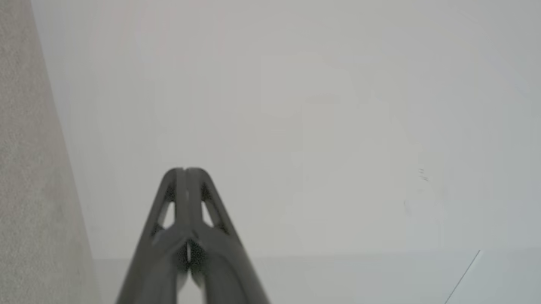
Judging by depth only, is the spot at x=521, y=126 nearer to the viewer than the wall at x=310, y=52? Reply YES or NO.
NO

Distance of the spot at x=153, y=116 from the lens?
approximately 59.7 cm

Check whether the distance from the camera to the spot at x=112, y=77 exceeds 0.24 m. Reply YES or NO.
YES

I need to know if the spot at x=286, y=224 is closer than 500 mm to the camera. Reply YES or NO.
NO

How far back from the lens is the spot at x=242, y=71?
approximately 57.4 cm

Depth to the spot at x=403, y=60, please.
approximately 58.7 cm

